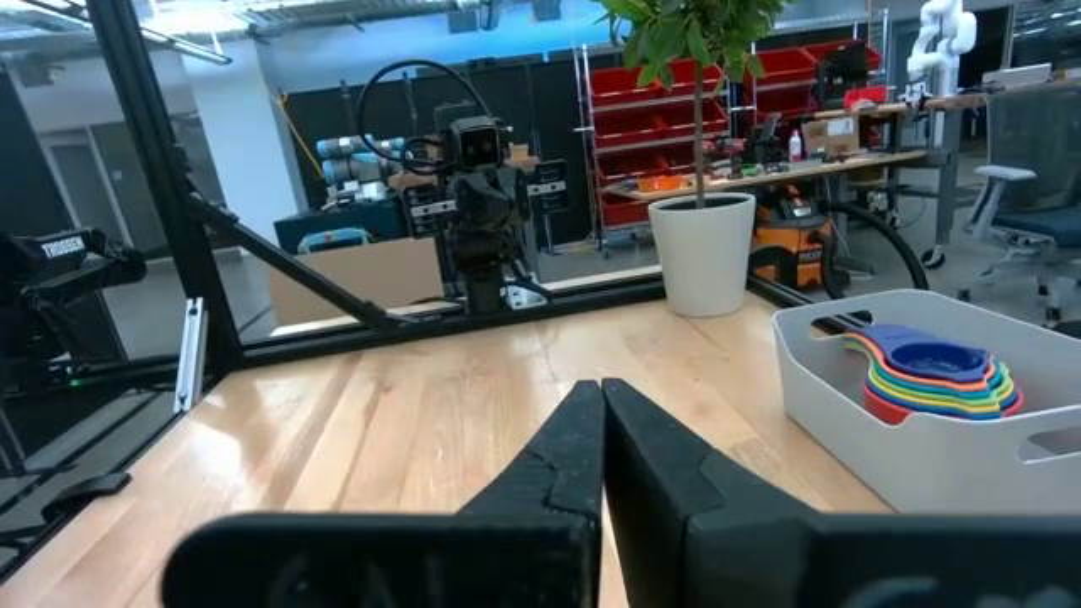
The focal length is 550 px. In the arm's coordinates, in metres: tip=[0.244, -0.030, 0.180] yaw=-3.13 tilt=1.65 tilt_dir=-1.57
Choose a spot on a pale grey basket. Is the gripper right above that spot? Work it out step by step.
Pale grey basket: at (943, 465)
Going straight down, the gripper lands: below the picture
Error right in the picture: about 0.184 m
Error up in the picture: about 0.157 m
Picture right, in the arm's axes = (cos(yaw), sin(yaw)) = (cos(-3.13), sin(-3.13)) = (-1.000, -0.012)
Picture up, in the arm's axes = (-sin(yaw), cos(yaw)) = (0.012, -1.000)
Move = error right * picture right + error up * picture up = 0.184 * (-1.000, -0.012) + 0.157 * (0.012, -1.000) = (-0.182, -0.159) m
Goal = tip + move = (0.244, -0.030) + (-0.182, -0.159) = (0.062, -0.189) m
Length of the move = sqrt((-0.182)^2 + (-0.159)^2) = 0.242 m
Lined up (within 0.02 m)? 0.242 >= 0.02, so no
